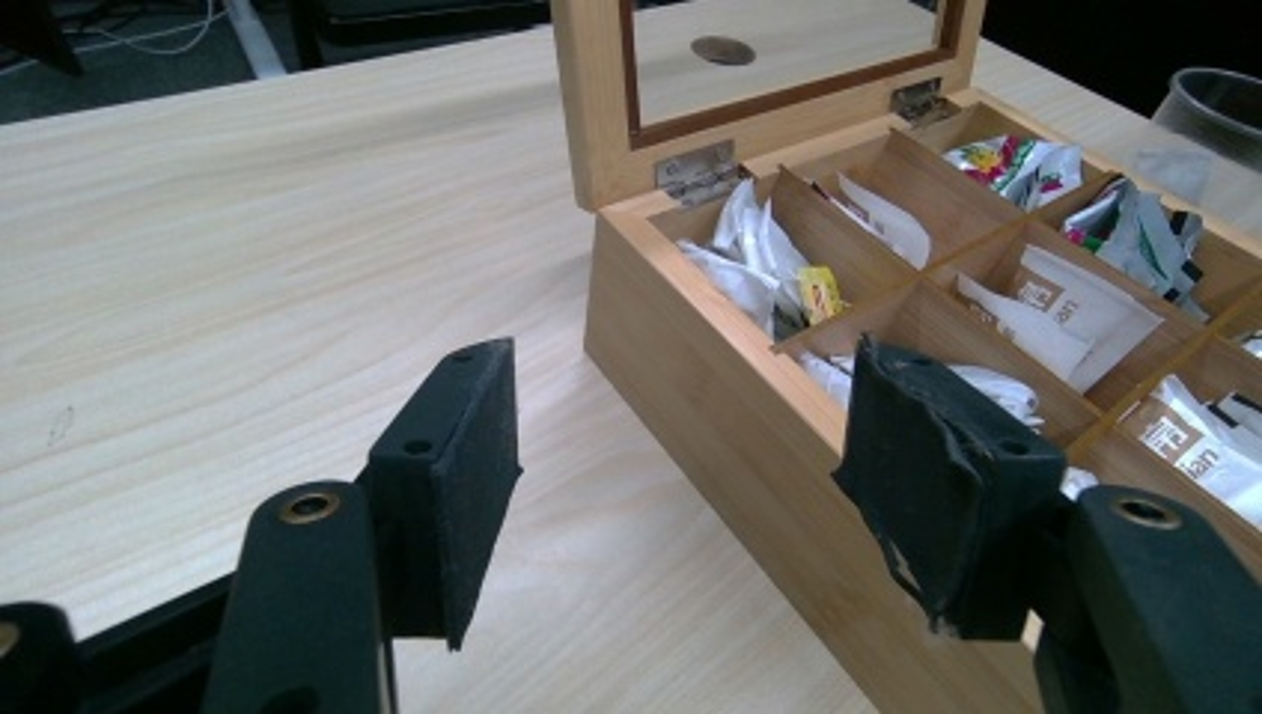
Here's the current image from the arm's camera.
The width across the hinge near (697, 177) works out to 18 mm.
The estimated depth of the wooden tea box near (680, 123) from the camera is 234 mm.
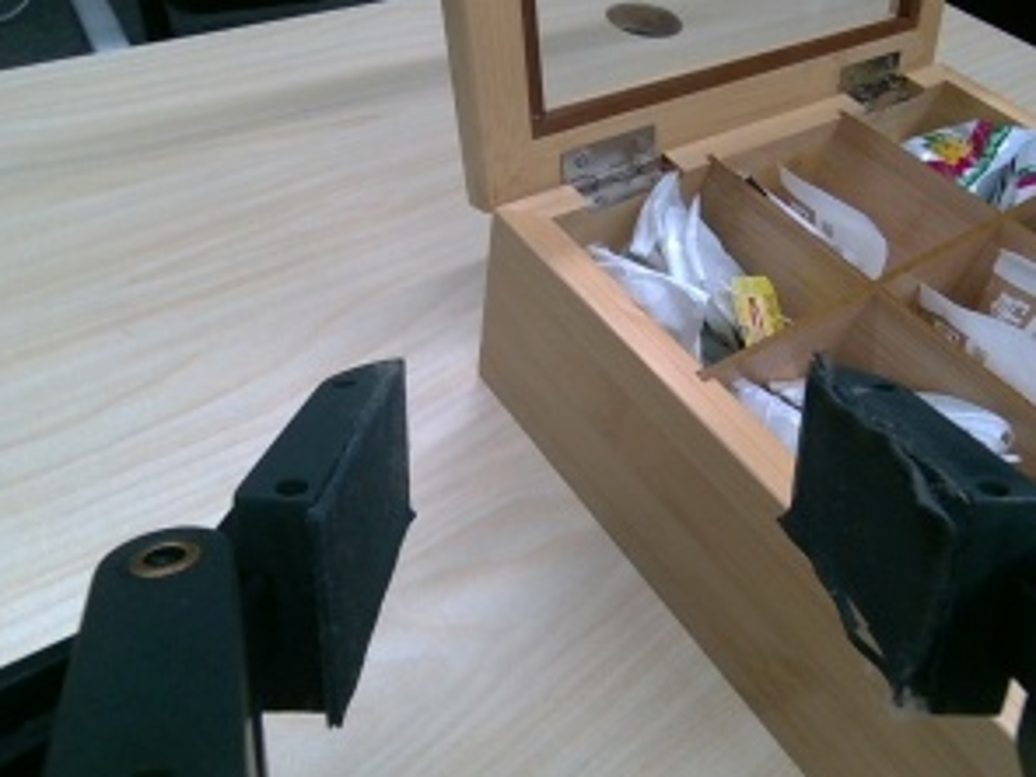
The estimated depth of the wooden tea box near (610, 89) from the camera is 237 mm.
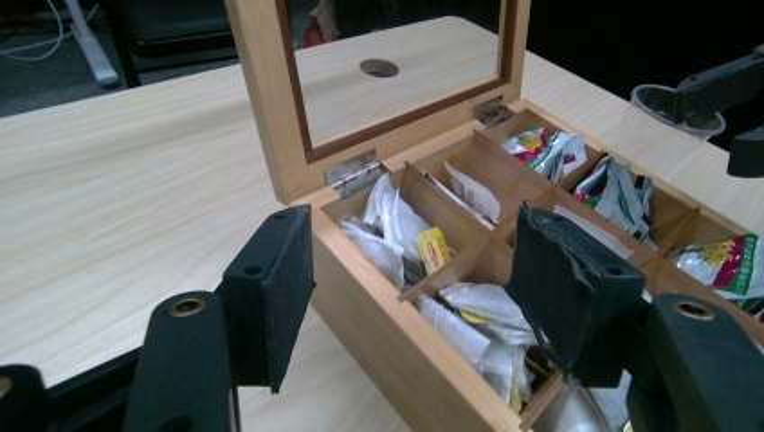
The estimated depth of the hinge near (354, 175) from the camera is 233 mm.
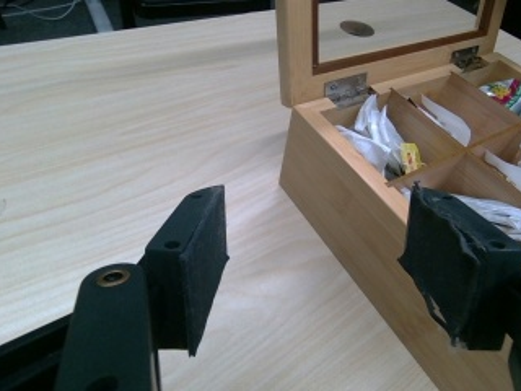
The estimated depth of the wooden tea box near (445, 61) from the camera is 291 mm.
